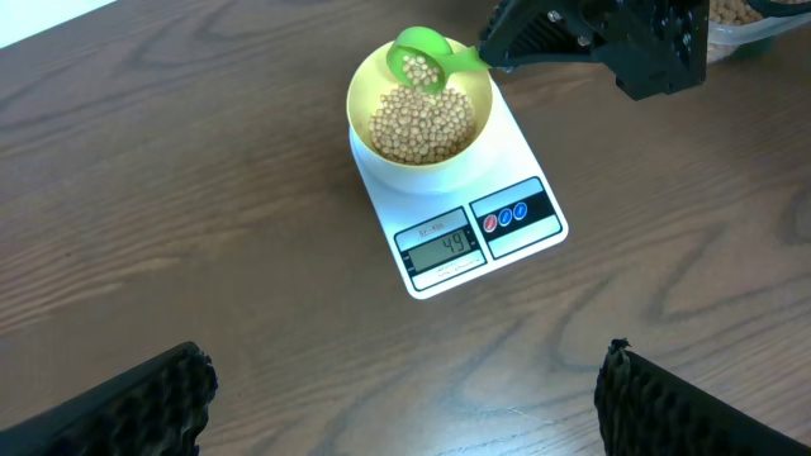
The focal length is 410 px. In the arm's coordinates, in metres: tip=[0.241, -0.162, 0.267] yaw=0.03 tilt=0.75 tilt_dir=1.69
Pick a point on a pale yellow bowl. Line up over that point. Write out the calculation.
Pale yellow bowl: pixel (373, 82)
Spot straight below the gripper: (431, 357)
Error right in the image ≈ -0.048 m
Error up in the image ≈ 0.230 m
Image right, in the arm's axes = (cos(yaw), sin(yaw)) = (cos(0.03), sin(0.03)) = (1.000, 0.030)
Image up, in the arm's axes = (-sin(yaw), cos(yaw)) = (-0.030, 1.000)
Move = error right × image right + error up × image up = -0.048 × (1.000, 0.030) + 0.230 × (-0.030, 1.000) = (-0.055, 0.229) m
Target = tip + move = (0.241, -0.162) + (-0.055, 0.229) = (0.186, 0.067) m
Length of the move = √((-0.055)² + 0.229²) = 0.236 m
Already lined up (within 0.02 m)? 0.236 ≥ 0.02, so no
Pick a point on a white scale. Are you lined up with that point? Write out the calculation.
White scale: pixel (463, 229)
Spot straight below the gripper: (431, 357)
Error right in the image ≈ 0.028 m
Error up in the image ≈ 0.108 m
Image right, in the arm's axes = (cos(yaw), sin(yaw)) = (cos(0.03), sin(0.03)) = (1.000, 0.030)
Image up, in the arm's axes = (-sin(yaw), cos(yaw)) = (-0.030, 1.000)
Move = error right × image right + error up × image up = 0.028 × (1.000, 0.030) + 0.108 × (-0.030, 1.000) = (0.025, 0.109) m
Target = tip + move = (0.241, -0.162) + (0.025, 0.109) = (0.266, -0.053) m
Length of the move = √(0.025² + 0.109²) = 0.112 m
Lined up (within 0.02 m)? 0.112 ≥ 0.02, so no
